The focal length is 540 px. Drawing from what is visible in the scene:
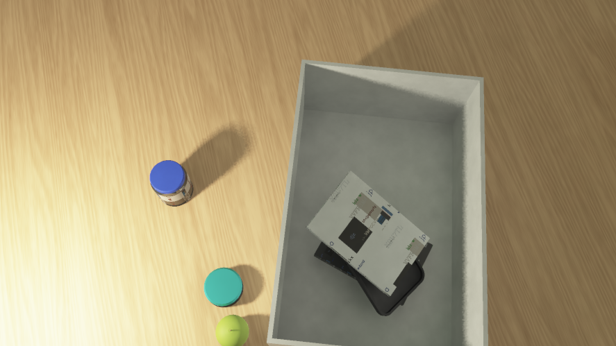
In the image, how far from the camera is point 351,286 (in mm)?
1227

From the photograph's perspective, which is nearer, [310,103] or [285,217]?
[285,217]

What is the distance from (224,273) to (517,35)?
39.95 inches

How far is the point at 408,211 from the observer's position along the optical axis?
1294 mm

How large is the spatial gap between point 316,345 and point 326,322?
0.228 metres

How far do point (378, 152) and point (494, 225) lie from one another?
12.89 inches

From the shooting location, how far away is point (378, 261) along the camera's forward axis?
1119 mm

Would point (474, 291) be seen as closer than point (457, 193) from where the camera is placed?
Yes

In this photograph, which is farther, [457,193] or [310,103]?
[310,103]

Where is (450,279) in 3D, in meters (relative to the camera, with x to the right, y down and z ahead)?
(0.326, 0.245, 1.238)

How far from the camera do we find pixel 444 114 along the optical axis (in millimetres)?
1334

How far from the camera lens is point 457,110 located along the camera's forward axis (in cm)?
131.2

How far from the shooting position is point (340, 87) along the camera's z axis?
126.4cm

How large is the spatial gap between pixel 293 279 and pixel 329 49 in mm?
627

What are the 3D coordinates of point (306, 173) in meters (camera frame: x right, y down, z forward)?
(-0.003, 0.000, 1.324)

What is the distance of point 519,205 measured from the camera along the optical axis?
1309mm

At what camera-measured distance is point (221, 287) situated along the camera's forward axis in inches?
46.81
